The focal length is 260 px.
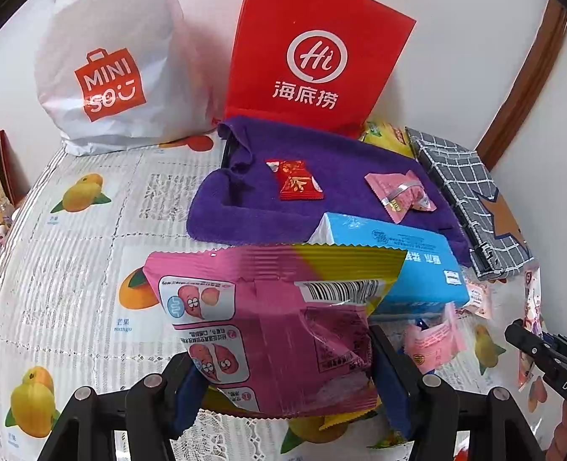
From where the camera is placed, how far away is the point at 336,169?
1.267ft

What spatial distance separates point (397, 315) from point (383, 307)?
0.04 m

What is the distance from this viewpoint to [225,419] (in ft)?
0.48

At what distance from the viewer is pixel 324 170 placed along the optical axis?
37.7cm

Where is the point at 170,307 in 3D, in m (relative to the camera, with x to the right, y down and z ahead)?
(-0.038, 0.025, 0.078)

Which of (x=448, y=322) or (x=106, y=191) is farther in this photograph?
(x=106, y=191)

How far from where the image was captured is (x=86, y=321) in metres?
0.16

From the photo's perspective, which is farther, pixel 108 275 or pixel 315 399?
pixel 108 275

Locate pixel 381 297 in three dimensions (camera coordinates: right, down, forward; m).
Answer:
(0.040, 0.027, 0.098)

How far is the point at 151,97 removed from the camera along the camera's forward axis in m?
0.27

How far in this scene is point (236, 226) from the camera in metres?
0.24

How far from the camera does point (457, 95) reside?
0.47 m

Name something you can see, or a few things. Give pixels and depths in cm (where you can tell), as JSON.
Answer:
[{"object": "puffy pink-and-yellow foil snack bag", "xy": [271, 328], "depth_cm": 8.1}, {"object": "white plastic Miniso bag", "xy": [115, 67]}]

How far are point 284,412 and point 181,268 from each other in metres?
0.07

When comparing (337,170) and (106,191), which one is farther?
(337,170)

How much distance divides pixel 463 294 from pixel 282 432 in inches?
8.26

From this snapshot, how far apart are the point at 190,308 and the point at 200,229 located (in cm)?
17.0

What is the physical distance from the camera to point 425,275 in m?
0.20
